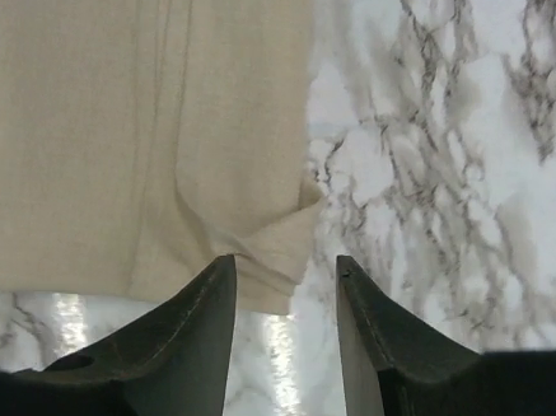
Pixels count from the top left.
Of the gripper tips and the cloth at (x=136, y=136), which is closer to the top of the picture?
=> The cloth at (x=136, y=136) is nearer the top of the picture than the gripper tips.
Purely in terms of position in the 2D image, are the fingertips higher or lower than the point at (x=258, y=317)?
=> In the 2D image, the fingertips appear higher than the point at (x=258, y=317).
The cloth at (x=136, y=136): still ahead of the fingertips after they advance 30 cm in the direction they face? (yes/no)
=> no
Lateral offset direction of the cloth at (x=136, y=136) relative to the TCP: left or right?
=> For the cloth at (x=136, y=136), it's left.
